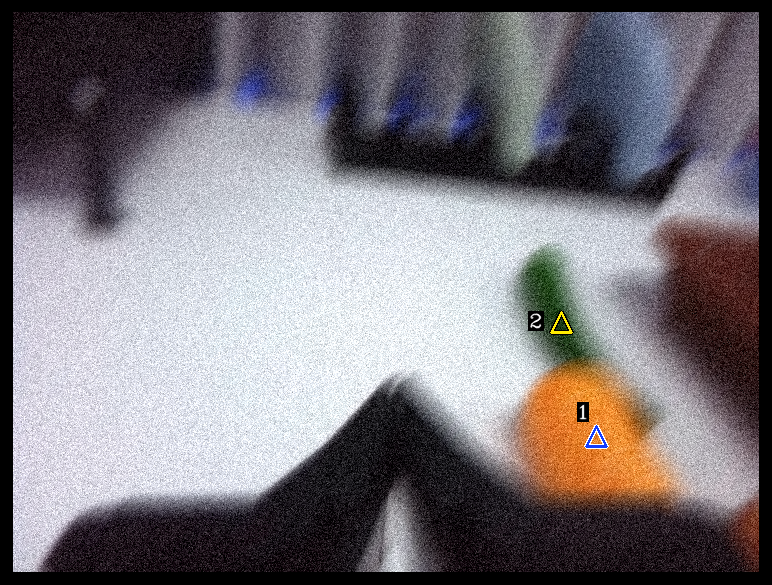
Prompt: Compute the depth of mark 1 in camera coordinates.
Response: 0.232 m.

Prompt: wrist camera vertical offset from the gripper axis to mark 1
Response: 0.068 m down.

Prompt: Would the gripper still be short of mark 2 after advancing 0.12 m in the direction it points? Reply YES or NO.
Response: YES.

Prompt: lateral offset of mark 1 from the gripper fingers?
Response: 0.088 m to the right.

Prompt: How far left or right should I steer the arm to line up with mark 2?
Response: 0.111 m to the right.

